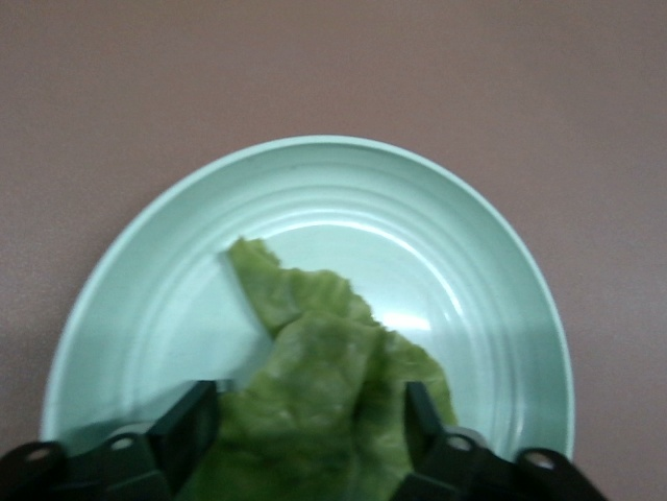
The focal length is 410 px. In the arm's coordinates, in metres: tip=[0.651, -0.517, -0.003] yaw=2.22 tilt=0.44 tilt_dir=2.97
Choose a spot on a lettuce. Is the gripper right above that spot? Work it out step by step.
Lettuce: pixel (311, 432)
Going straight down, the gripper lands at: (311, 407)
Gap right in the image ≈ -0.008 m
Gap up in the image ≈ -0.004 m
Image right, in the arm's axes = (cos(yaw), sin(yaw)) = (cos(2.22), sin(2.22)) = (-0.605, 0.797)
Image up, in the arm's axes = (-sin(yaw), cos(yaw)) = (-0.797, -0.605)
Move = gap right · image right + gap up · image up = -0.008 · (-0.605, 0.797) + (-0.004) · (-0.797, -0.605) = (0.008, -0.004) m
Goal = tip + move = (0.651, -0.517) + (0.008, -0.004) = (0.659, -0.521) m
Length of the move = √(0.008² + (-0.004)²) = 0.009 m
Lined up (within 0.02 m)? 0.009 < 0.02, so yes
